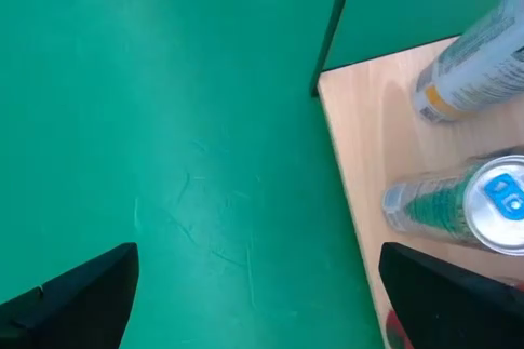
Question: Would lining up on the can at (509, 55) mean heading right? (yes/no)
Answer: yes

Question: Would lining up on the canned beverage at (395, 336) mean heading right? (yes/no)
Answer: yes

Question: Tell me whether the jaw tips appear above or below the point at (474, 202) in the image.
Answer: below

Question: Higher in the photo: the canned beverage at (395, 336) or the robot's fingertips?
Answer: the robot's fingertips

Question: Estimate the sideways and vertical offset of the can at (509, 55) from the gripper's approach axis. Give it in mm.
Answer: right 145 mm / up 64 mm

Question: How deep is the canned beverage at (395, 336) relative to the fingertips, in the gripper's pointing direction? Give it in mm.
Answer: about 135 mm

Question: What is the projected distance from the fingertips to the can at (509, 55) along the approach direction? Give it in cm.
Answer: about 11.1 cm

